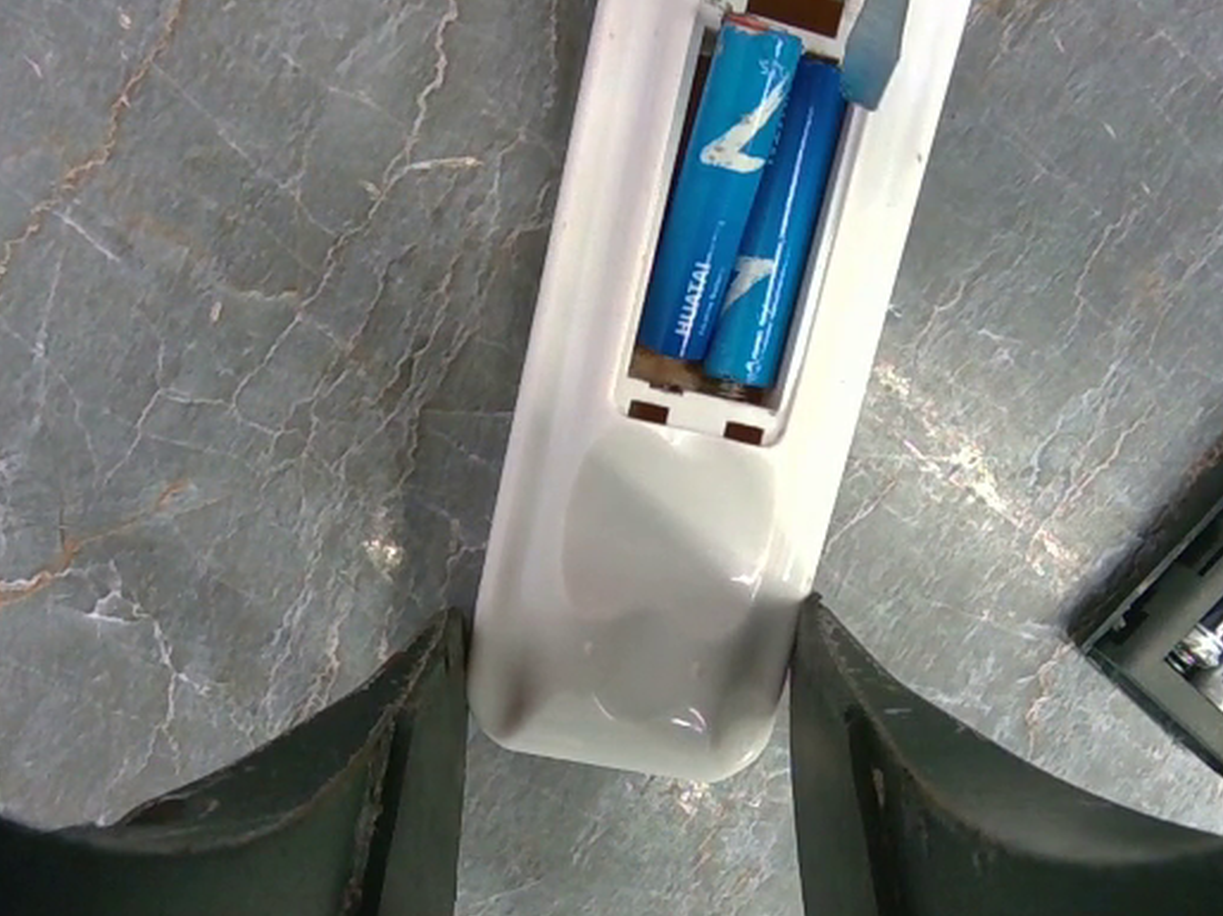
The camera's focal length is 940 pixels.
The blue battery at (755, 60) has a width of 10 millimeters.
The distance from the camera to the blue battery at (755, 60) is 117 millimeters.
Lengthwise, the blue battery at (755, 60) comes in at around 43 millimeters.
